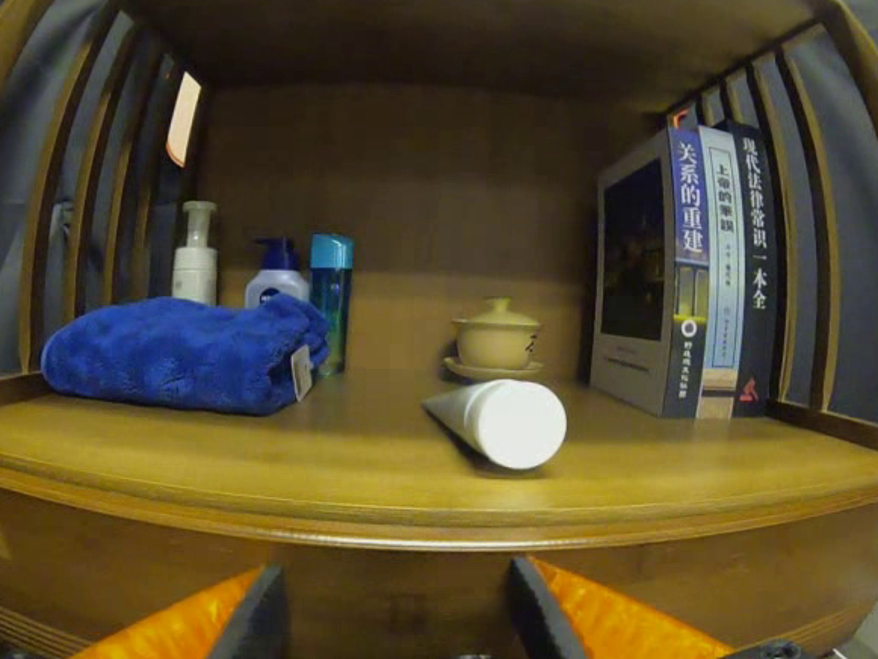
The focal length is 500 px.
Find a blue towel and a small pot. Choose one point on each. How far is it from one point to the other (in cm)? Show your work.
Blue towel: at (165, 351), depth ≈ 27.4 cm
Small pot: at (500, 331), depth ≈ 43.3 cm
Offset across the image ≈ 23.1 cm
Depth offset = 43.3 - 27.4 = 15.9 cm
Straight-line distance = √(offset across the image² + depth offset²) = √(23.1² + 15.9²) = 28.0 cm
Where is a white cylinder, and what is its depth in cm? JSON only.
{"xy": [500, 414], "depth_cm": 19.9}
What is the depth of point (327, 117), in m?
0.490
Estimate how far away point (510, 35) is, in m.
0.361
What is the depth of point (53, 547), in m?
0.155
